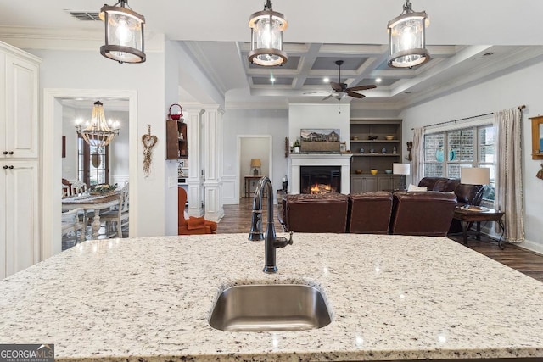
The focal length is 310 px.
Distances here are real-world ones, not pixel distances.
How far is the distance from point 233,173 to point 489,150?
243 inches

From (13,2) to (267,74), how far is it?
4.28 metres

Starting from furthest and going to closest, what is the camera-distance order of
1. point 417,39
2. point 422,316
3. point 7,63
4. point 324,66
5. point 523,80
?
point 324,66, point 523,80, point 7,63, point 417,39, point 422,316

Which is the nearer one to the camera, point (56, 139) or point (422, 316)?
point (422, 316)

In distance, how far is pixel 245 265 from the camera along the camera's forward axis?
122 centimetres

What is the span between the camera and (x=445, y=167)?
21.6 ft

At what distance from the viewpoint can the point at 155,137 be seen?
318cm

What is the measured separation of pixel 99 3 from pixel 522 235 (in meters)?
6.08

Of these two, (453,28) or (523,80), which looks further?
(523,80)

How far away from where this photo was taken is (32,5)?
2.67 m

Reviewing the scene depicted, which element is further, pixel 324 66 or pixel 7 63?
pixel 324 66

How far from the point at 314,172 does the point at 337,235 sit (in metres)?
6.55

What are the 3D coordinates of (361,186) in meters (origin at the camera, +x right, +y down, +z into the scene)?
(2.51, 0.14, 8.56)

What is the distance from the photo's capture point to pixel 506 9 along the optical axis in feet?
8.96

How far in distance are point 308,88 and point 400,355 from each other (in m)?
7.30

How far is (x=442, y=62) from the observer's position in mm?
5492

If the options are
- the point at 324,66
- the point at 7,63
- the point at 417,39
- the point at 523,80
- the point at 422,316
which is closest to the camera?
the point at 422,316

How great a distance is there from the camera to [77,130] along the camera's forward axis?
6.18m

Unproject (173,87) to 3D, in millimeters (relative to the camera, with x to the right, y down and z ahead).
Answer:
(-1115, -1062, 3480)

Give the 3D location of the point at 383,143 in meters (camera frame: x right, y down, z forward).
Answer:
(3.22, -1.08, 8.83)

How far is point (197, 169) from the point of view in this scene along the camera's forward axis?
701 cm

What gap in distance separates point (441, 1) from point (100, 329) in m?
3.21

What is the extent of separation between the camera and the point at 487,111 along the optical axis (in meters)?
5.29
